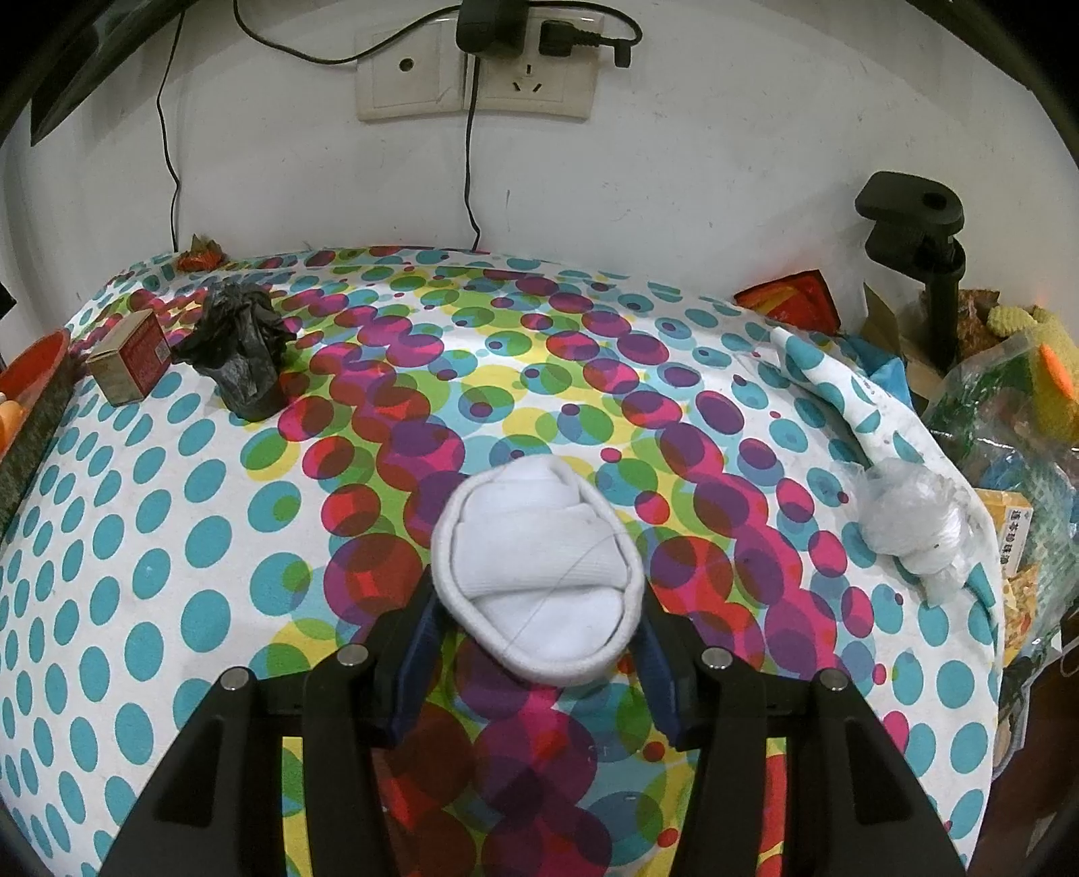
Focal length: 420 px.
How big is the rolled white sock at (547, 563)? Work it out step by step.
True size ≈ 4.5 cm
Endpoints: (475, 640), (606, 502)
Apparent size = √((606 - 475)² + (640 - 502)²) = 190 px
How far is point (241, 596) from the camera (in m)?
0.12
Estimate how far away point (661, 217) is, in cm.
24.6
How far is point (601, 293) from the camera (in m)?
0.26
